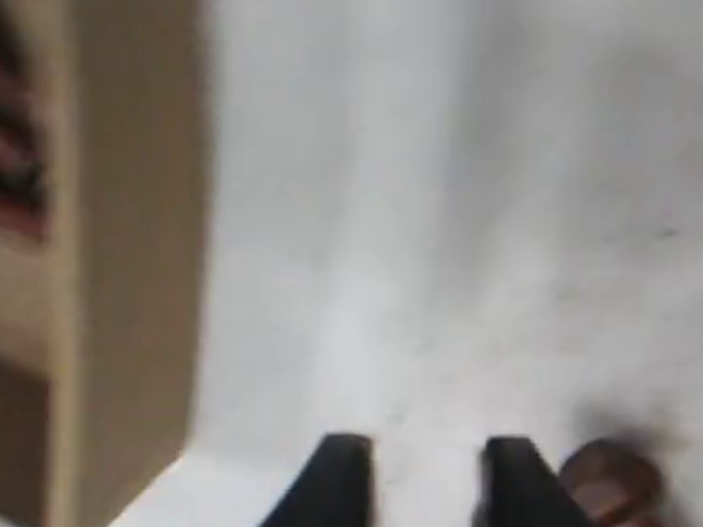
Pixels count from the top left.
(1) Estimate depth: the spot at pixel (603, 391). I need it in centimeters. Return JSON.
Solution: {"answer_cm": 15.2}
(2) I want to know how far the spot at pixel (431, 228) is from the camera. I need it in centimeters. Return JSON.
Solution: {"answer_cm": 15.4}
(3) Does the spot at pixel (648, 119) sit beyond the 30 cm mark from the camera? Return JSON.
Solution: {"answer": false}
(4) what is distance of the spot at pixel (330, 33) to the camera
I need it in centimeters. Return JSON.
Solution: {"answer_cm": 14.8}
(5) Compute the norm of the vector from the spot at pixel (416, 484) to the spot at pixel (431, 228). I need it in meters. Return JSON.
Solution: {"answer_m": 0.056}
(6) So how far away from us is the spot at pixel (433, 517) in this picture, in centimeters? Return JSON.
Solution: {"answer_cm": 17.9}
